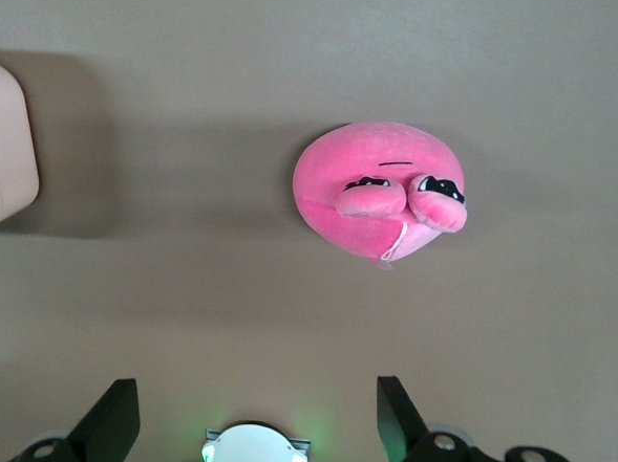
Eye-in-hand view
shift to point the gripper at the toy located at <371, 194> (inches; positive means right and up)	(3, 3)
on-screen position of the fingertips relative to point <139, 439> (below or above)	above
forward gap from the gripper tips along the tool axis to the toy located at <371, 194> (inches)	7
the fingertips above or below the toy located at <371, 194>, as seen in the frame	below
